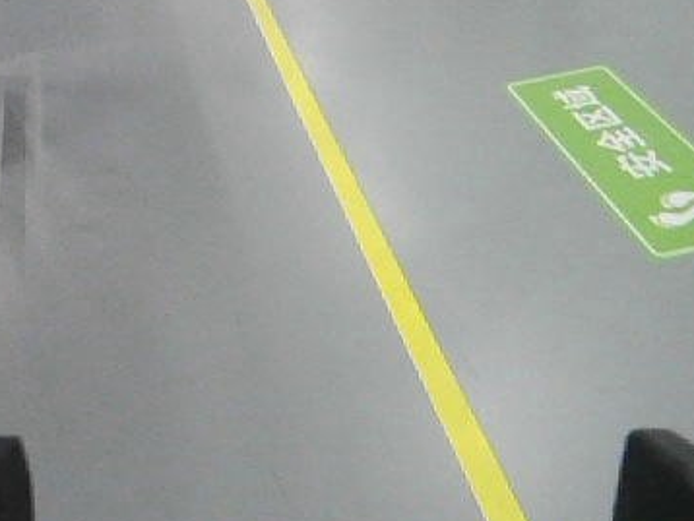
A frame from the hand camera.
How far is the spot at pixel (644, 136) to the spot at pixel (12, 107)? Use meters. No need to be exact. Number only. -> 1.6
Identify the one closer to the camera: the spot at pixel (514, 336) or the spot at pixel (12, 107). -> spot at pixel (514, 336)
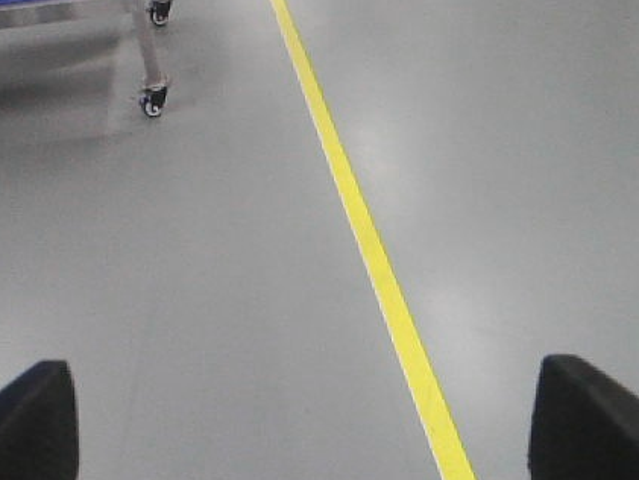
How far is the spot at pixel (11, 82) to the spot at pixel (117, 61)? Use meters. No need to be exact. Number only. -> 0.4
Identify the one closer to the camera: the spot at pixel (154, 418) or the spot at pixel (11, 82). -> spot at pixel (154, 418)
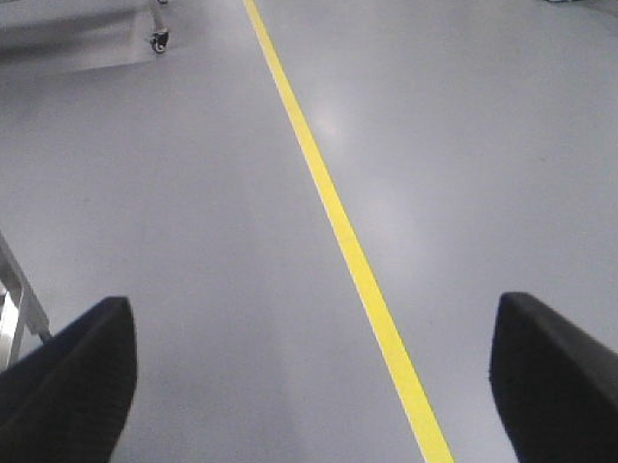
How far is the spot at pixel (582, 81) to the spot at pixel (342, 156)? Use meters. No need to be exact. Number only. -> 1.1
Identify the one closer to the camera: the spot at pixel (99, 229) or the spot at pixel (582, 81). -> spot at pixel (99, 229)
